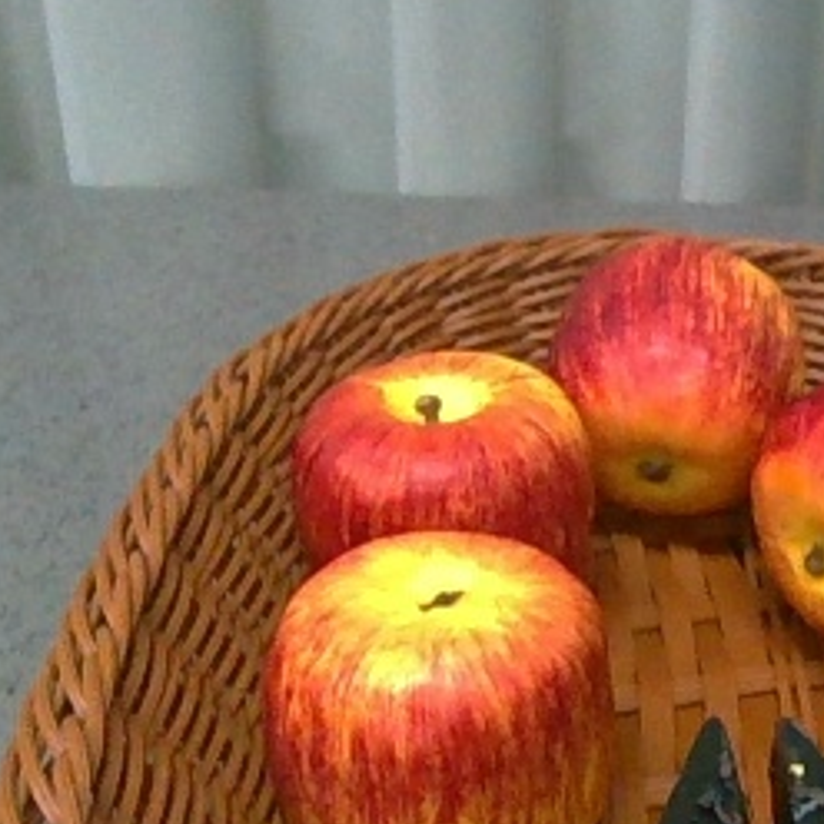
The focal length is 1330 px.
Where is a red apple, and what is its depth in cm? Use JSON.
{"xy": [676, 357], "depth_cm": 33.9}
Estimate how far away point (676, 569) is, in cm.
36.2
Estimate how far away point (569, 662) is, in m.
0.240
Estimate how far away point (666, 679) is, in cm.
32.4
